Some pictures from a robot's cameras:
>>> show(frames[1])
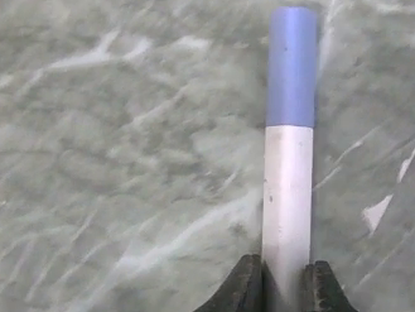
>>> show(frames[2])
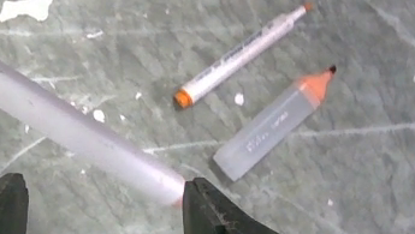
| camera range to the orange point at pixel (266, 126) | 35.2cm. |
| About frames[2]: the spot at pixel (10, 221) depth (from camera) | 12.2cm. |
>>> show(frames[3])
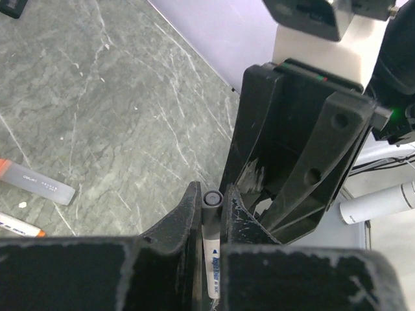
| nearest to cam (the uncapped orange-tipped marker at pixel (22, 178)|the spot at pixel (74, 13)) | The uncapped orange-tipped marker at pixel (22, 178). |
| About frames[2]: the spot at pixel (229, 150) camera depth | 34.7cm. |
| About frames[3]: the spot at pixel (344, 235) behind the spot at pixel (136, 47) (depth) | 22.0cm. |
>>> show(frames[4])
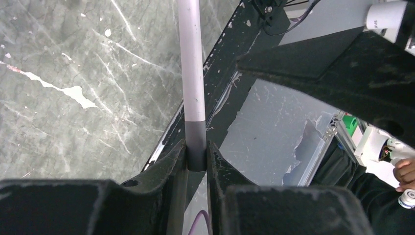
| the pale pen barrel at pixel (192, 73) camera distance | 12.0cm. |
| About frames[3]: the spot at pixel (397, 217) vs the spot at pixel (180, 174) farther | The spot at pixel (397, 217). |
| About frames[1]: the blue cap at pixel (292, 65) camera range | 14.5cm. |
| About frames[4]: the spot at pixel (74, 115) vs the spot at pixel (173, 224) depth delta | 17.0cm. |
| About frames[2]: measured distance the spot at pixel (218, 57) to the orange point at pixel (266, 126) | 5.5cm. |
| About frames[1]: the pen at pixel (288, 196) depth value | 14.4cm. |
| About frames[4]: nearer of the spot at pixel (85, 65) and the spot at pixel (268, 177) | The spot at pixel (85, 65). |
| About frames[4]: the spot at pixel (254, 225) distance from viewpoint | 3.1cm. |
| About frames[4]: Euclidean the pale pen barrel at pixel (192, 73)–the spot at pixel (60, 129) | 20.8cm. |
